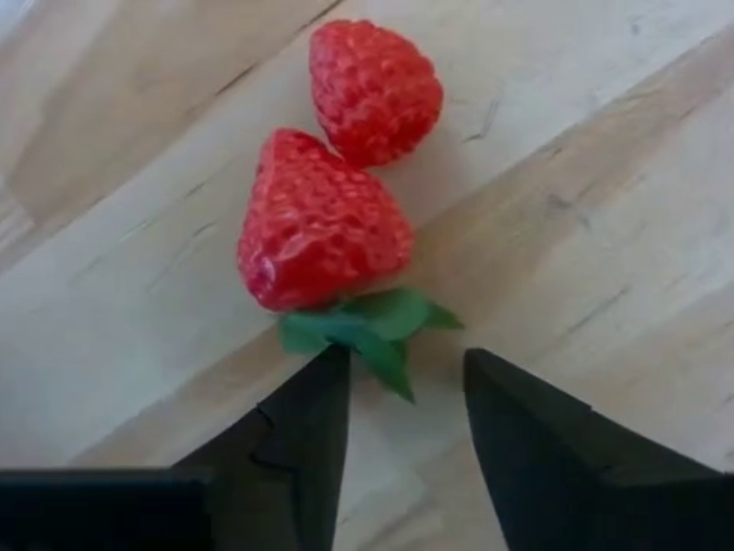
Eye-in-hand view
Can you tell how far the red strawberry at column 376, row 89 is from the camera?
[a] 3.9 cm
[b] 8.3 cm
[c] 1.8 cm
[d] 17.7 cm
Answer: [b]
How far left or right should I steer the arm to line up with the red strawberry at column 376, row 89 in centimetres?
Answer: Left: 0.8 cm
